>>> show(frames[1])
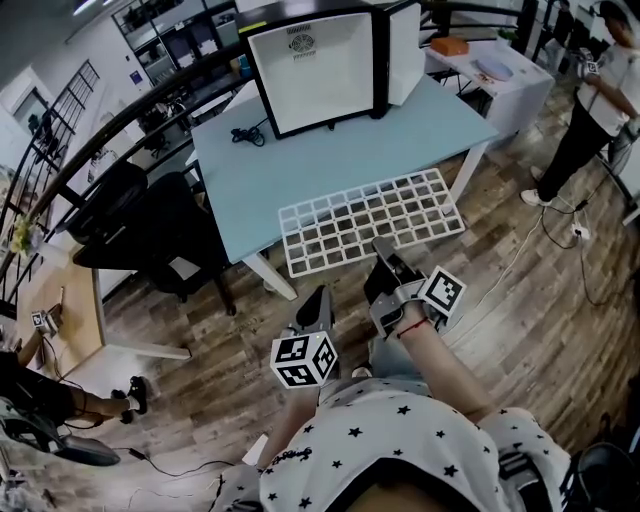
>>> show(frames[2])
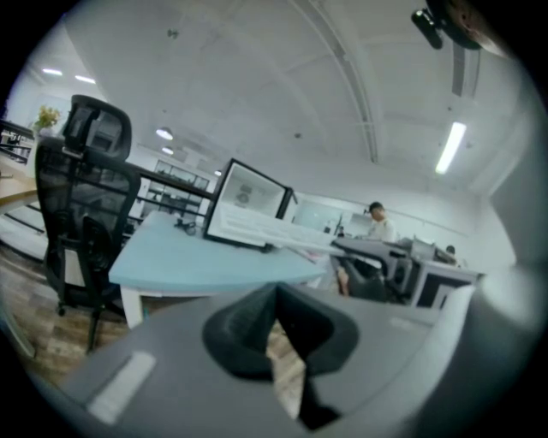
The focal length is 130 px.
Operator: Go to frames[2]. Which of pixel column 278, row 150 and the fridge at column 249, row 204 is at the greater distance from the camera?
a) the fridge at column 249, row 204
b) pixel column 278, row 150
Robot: b
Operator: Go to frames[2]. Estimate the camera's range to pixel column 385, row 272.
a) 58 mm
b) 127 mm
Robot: b
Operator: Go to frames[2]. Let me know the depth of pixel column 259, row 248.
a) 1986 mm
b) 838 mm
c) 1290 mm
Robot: b
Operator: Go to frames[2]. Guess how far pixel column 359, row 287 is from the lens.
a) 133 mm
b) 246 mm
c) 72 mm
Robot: a
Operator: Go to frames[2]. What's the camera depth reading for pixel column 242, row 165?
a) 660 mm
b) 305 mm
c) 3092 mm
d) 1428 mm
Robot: a
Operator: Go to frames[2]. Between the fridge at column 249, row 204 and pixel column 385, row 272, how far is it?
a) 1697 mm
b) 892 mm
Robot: b
